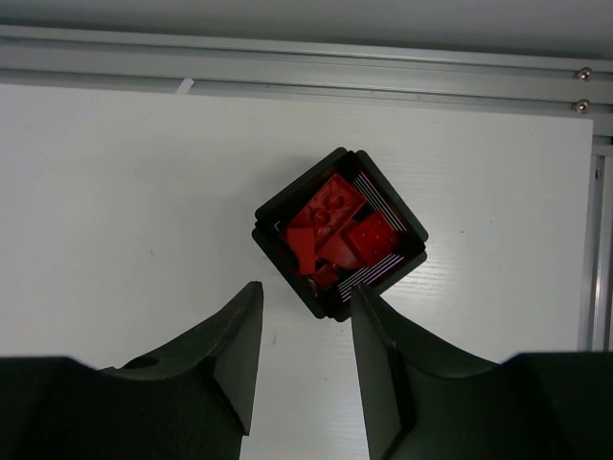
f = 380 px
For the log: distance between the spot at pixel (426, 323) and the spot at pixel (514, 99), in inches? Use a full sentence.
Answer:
The vector from the spot at pixel (426, 323) to the spot at pixel (514, 99) has a length of 8.9 inches.
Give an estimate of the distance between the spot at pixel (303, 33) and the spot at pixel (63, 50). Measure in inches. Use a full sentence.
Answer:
The straight-line distance between the spot at pixel (303, 33) and the spot at pixel (63, 50) is 8.9 inches.
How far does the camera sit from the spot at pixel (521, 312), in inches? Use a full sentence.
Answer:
Looking through the camera, the spot at pixel (521, 312) is about 13.2 inches away.
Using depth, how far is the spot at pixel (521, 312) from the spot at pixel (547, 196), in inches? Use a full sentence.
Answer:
The straight-line distance between the spot at pixel (521, 312) and the spot at pixel (547, 196) is 4.2 inches.
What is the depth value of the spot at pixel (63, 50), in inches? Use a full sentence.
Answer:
From the viewpoint of this photo, the spot at pixel (63, 50) is 13.8 inches away.
